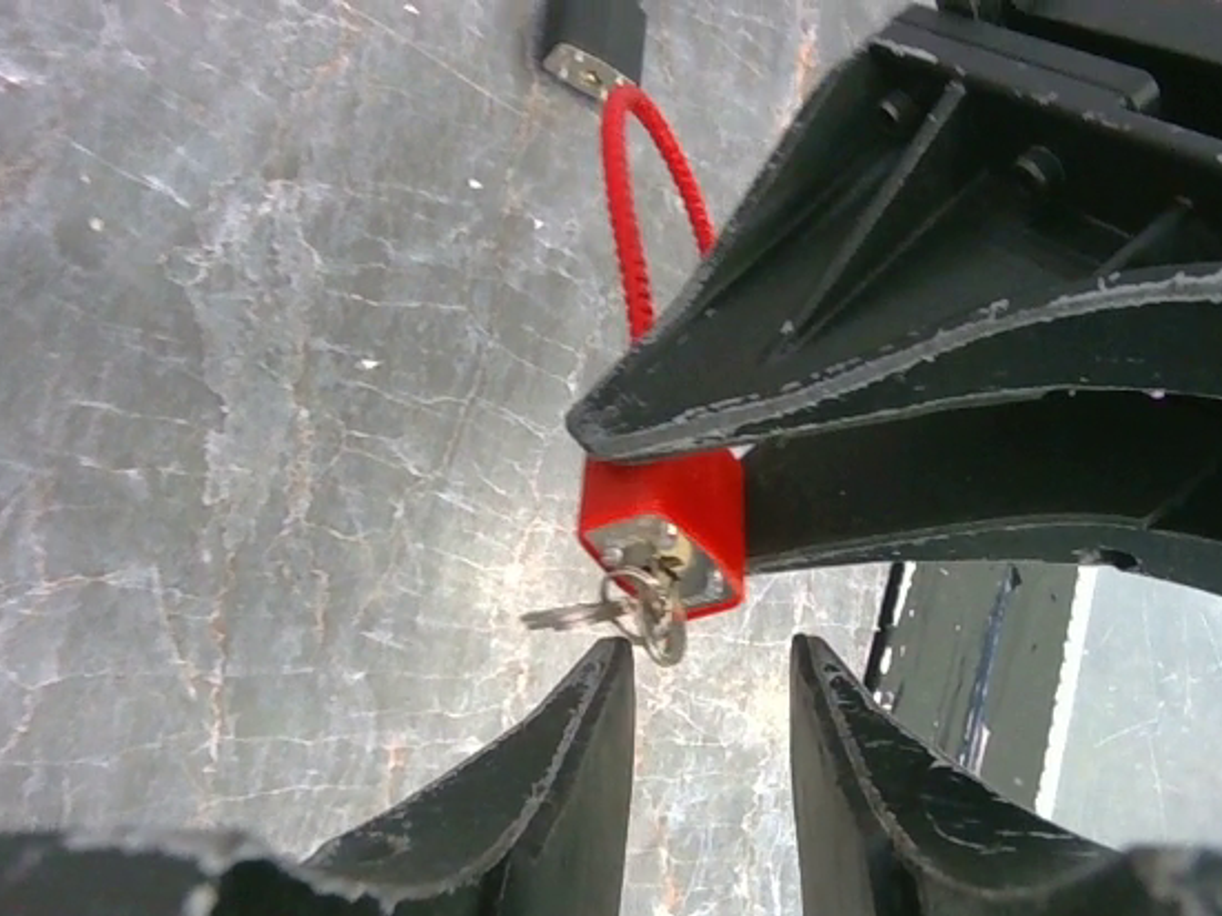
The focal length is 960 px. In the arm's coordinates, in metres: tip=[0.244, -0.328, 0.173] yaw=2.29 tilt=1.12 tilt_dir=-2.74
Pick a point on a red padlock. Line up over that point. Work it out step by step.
Red padlock: at (662, 509)
Spot straight below the gripper: (405, 664)
Error right in the image ≈ -0.006 m, after correcting for the viewing angle (in raw pixels, the point is right of the landing spot)
Error up in the image ≈ 0.023 m
Image right, in the arm's axes = (cos(yaw), sin(yaw)) = (cos(2.29), sin(2.29)) = (-0.659, 0.752)
Image up, in the arm's axes = (-sin(yaw), cos(yaw)) = (-0.752, -0.659)
Move = error right * image right + error up * image up = -0.006 * (-0.659, 0.752) + 0.023 * (-0.752, -0.659) = (-0.013, -0.020) m
Goal = tip + move = (0.244, -0.328) + (-0.013, -0.020) = (0.231, -0.348) m
Length of the move = sqrt((-0.013)^2 + (-0.020)^2) = 0.024 m
Lined up before the move (within 0.02 m)? 0.024 >= 0.02, so no
